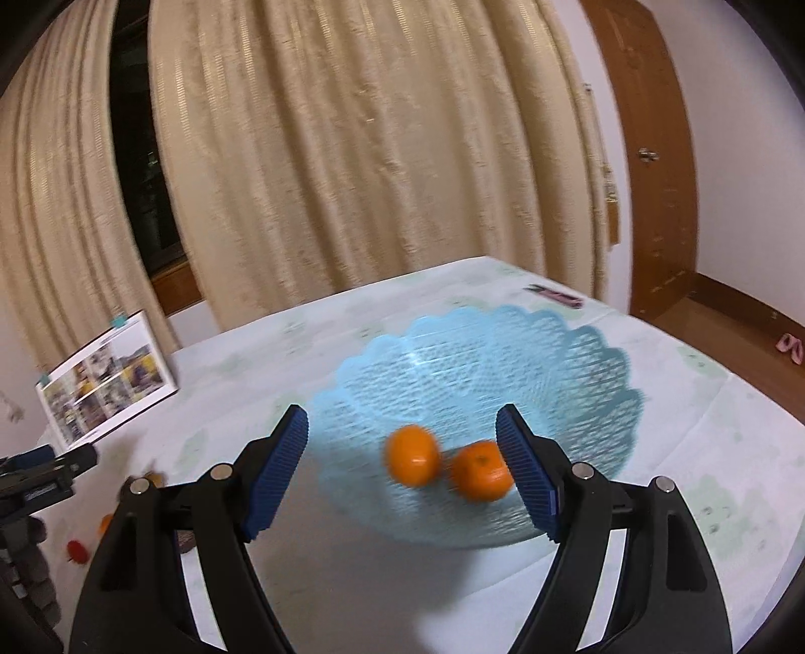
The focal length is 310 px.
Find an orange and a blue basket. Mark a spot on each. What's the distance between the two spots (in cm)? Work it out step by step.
Orange: pixel (412, 455), depth ≈ 17.5 cm
Blue basket: pixel (446, 378), depth ≈ 26.9 cm
Difference across the image ≈ 4.7 cm
Depth difference = 26.9 - 17.5 = 9.4 cm
Total distance = √(difference across the image² + depth difference²) = √(4.7² + 9.4²) = 10.5 cm
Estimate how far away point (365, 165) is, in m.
0.658
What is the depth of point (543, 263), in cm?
82.6
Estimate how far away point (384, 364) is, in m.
0.264
